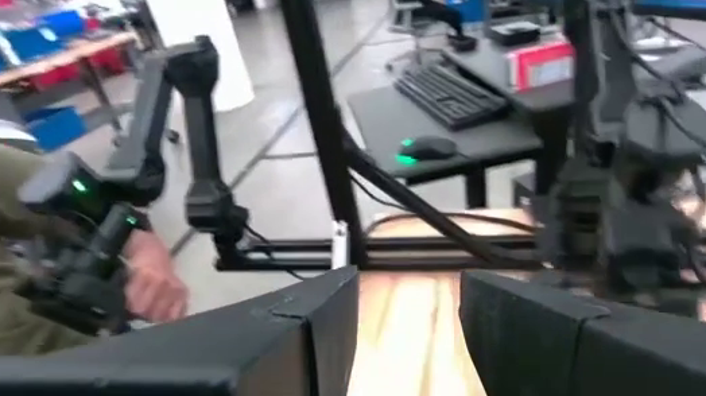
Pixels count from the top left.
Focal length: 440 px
Q: What's the straight distance from point x=437, y=190 over to point x=361, y=45?
A. 3.4 meters B. 7.4 meters
A: A
Q: From where the camera stands, is point x=435, y=18 or point x=361, y=45 closer?
A. point x=435, y=18 B. point x=361, y=45
A: A
Q: What depth does the camera see point x=404, y=19 at?
A. 1.0 meters B. 1.6 meters C. 4.5 meters D. 2.7 meters
A: C
Q: Estimate the distance from the camera to point x=289, y=34.
A. 3.5 meters B. 1.9 meters C. 0.6 meters D. 1.1 meters
A: C
Q: What's the straight distance from point x=289, y=34 over to point x=435, y=18?
A. 39.8 meters B. 8.7 meters C. 4.1 meters D. 18.7 meters
A: C
Q: Let me know the depth of point x=437, y=190.
A. 0.6 meters B. 4.3 meters C. 2.2 meters D. 1.2 meters
A: C
Q: Estimate how far from the lens point x=267, y=88 is.
A. 8.1 meters B. 2.1 meters C. 3.3 meters D. 5.2 meters
A: D
